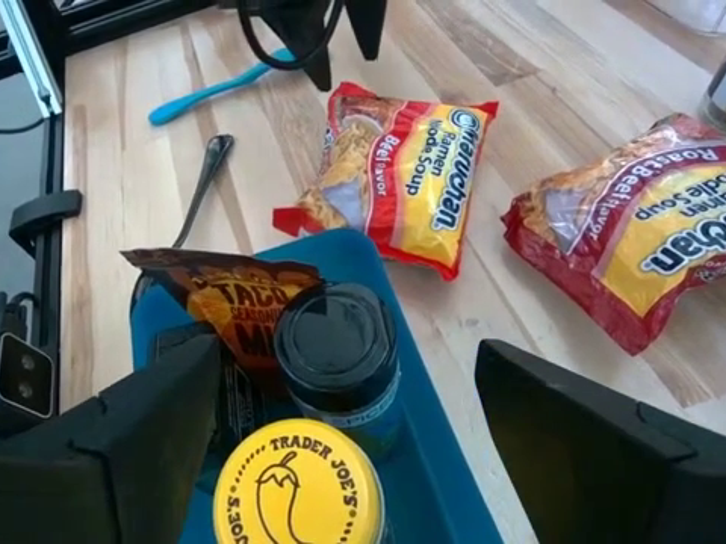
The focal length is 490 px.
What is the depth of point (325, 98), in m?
0.422
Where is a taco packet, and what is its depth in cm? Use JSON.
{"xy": [221, 295], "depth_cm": 21.0}
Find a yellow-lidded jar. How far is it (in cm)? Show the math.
Location: (297, 484)
Edge pixels: (218, 481), (378, 481)
Apparent span = 378 − 218 = 160 px
Physical span ≈ 4.7 cm
Distance from the camera = focal length × physical span / apparent span = 490 × 4.7 / 160 = 14.4 cm
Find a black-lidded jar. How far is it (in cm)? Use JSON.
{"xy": [339, 355], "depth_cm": 16.8}
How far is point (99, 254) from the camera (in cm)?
36.7
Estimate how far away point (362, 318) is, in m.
0.174
